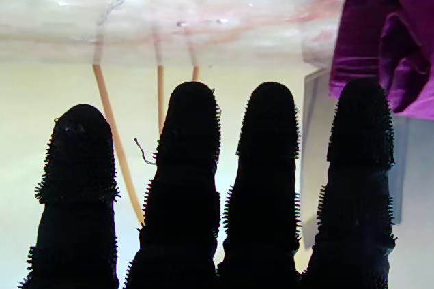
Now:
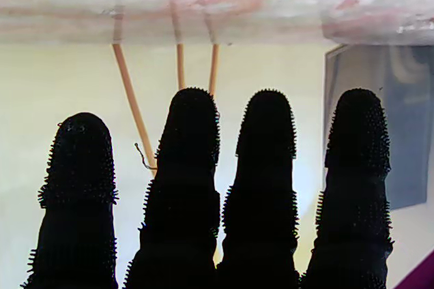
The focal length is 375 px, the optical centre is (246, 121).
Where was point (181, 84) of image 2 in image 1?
[161, 99]
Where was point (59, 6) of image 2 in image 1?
[38, 33]
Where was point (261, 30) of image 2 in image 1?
[240, 55]
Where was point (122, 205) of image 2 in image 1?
hidden
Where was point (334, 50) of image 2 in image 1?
[313, 73]
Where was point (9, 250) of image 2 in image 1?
out of view
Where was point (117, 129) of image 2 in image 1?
hidden
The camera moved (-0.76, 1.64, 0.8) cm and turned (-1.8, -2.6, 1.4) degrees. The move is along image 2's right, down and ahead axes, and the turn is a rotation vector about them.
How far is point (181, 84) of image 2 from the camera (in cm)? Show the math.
In image 1: (161, 99)
Lens distortion: small
With the camera's turn undone = (161, 99) rotated by (1.8, 2.6, -1.4) degrees = (178, 89)
Shift in y = 89 - 84 = 5 px, too small to triangulate
Depth by eye ≈ 59.5 cm
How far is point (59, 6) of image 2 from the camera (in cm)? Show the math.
In image 1: (38, 33)
Lens distortion: small
With the camera's turn undone = (38, 33) rotated by (1.8, 2.6, -1.4) degrees = (56, 28)
Shift in y = 28 - 6 = 22 px
Pixels from centre = 28 - 121 = -93 px
Depth = (focal length * move down - pixels from centre * move ahead) / shift = (375 * 1.64 - (-93) * 0.8) / 22 = (615 - (-74.4)) / 22 = 689.4 / 22 = 31.3 cm
